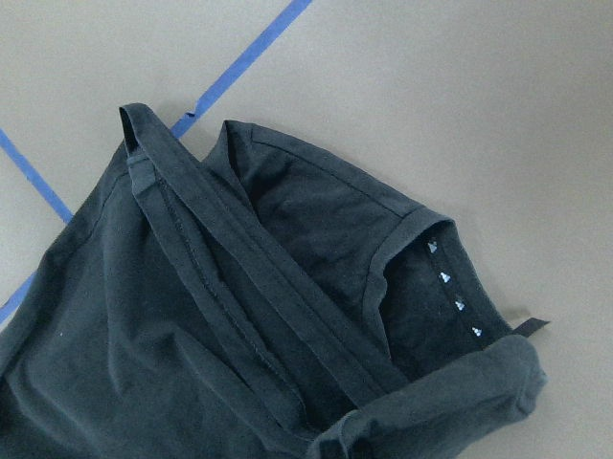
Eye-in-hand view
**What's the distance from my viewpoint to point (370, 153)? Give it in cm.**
The camera is 29.6 cm from point (370, 153).

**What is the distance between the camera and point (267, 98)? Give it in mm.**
Looks like 306 mm.

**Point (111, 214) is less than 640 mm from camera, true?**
yes

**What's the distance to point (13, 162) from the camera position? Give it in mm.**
The camera is 338 mm from point (13, 162).

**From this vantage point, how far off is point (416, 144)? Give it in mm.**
I'd estimate 289 mm.

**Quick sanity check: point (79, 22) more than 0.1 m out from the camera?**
yes

